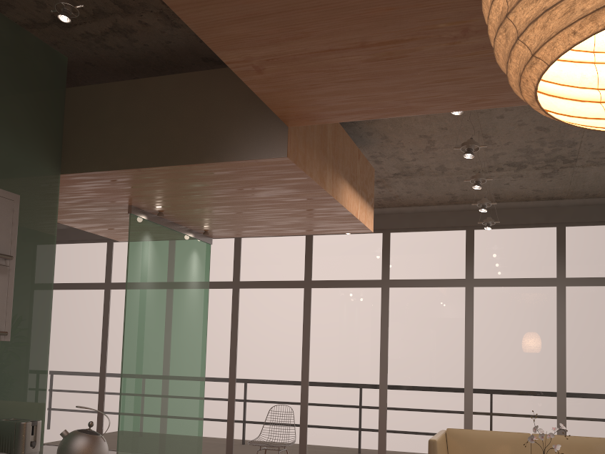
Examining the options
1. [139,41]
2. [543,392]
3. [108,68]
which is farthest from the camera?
[543,392]

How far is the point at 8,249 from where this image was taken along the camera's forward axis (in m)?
3.20

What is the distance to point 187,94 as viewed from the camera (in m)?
3.96

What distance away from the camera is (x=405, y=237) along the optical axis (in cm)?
783

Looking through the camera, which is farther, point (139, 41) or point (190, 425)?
point (190, 425)

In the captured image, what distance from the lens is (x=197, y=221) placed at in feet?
17.9

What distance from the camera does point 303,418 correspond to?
7.77 m

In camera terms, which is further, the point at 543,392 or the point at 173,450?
the point at 543,392

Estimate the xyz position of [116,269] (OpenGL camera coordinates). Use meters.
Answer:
(-2.68, -0.61, -9.15)

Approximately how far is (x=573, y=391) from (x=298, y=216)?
3.98m

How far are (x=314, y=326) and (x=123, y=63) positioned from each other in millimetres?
4499

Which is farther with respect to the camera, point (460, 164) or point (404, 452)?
point (404, 452)

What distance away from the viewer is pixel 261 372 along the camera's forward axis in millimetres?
8093

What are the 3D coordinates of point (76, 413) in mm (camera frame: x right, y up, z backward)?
(-3260, -2679, -8903)

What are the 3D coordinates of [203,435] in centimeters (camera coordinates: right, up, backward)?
(-132, -277, -818)

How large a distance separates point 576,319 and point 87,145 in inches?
217

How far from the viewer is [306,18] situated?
8.36ft

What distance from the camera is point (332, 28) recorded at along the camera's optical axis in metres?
2.61

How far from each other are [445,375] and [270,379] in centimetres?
225

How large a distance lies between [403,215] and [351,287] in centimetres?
110

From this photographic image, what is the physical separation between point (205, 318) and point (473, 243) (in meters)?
3.44

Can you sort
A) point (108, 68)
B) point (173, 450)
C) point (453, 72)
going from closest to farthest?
point (453, 72) → point (108, 68) → point (173, 450)

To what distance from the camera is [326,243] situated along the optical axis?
26.8ft
